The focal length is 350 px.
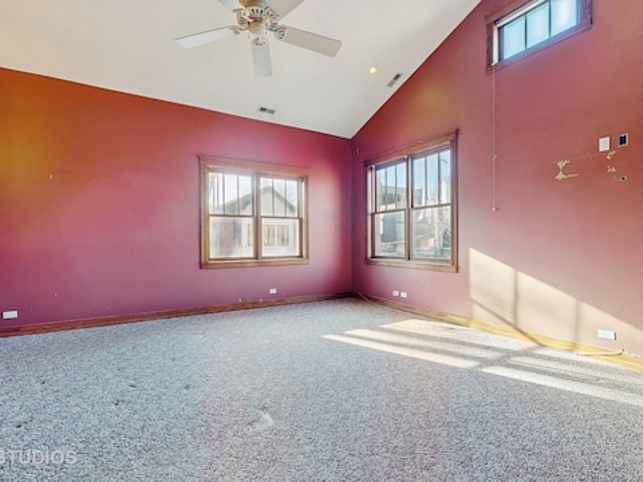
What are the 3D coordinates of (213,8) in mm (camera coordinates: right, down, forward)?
(-1206, -2596, 3932)

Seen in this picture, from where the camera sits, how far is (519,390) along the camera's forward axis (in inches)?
110

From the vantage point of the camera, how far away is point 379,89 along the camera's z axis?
5.85 meters

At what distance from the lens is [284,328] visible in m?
4.65

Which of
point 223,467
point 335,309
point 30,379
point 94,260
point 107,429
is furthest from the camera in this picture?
point 335,309

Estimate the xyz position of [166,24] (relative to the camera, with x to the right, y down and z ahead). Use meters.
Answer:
(-1.81, -2.52, 4.09)

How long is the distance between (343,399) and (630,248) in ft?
9.90

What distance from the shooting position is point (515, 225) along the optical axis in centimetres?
427

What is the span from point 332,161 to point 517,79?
3411mm

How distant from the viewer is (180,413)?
2380 mm

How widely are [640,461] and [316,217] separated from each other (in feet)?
17.6

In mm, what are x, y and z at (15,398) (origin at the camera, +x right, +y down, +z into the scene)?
(-2281, 1172, 2595)

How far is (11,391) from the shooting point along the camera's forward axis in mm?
2711

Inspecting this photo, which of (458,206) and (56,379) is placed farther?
(458,206)

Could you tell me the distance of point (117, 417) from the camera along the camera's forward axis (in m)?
2.32

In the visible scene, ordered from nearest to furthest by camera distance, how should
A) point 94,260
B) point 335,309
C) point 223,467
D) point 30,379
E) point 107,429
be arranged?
point 223,467 → point 107,429 → point 30,379 → point 94,260 → point 335,309

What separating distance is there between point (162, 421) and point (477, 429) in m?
1.99

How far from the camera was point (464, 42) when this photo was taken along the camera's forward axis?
4.86m

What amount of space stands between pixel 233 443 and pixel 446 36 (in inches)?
219

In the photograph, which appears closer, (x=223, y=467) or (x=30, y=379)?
(x=223, y=467)

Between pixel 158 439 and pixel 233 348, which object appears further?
pixel 233 348

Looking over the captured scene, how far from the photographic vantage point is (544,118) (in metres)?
3.97

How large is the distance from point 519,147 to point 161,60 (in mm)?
4596
